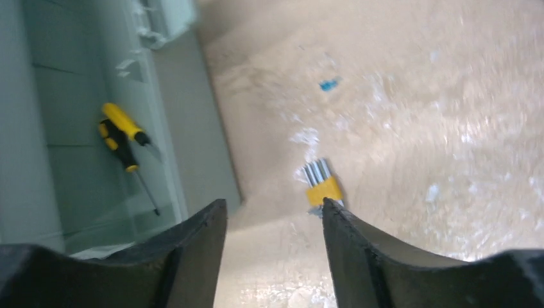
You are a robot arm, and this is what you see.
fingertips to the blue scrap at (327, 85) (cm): 16.8
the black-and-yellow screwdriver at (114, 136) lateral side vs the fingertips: left
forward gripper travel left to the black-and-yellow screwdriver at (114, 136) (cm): 18.9
